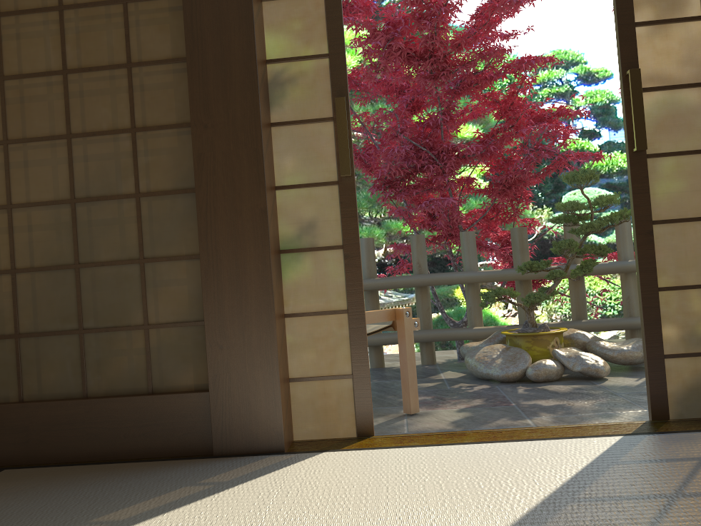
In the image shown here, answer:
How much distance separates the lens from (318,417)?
244cm

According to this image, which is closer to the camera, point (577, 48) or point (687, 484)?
point (687, 484)

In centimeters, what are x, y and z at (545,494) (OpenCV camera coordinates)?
(50, 60, 164)

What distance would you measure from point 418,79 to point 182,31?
116 inches

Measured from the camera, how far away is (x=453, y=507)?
1.59 metres

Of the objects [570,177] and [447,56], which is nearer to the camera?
[570,177]

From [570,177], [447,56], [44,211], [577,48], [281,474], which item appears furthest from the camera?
[577,48]

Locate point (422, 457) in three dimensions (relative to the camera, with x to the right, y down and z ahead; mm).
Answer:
(232, 629, 2051)

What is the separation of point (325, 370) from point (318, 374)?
0.03m

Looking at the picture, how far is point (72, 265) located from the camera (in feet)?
7.88

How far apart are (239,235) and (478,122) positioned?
22.8 ft

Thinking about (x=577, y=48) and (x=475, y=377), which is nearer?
(x=475, y=377)

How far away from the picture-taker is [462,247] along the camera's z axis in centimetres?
500

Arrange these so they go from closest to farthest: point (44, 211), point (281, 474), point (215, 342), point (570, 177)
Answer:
1. point (281, 474)
2. point (215, 342)
3. point (44, 211)
4. point (570, 177)

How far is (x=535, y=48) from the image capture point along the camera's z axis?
8549mm

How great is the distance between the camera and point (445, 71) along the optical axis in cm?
498

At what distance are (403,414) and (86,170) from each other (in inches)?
74.3

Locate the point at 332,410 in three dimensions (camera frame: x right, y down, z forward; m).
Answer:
(-0.07, 0.57, 2.44)

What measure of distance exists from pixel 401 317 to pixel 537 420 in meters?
0.81

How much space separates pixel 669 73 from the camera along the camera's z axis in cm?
239

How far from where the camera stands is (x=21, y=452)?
92.8 inches

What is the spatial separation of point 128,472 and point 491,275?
3341 millimetres

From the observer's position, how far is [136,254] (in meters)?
2.39
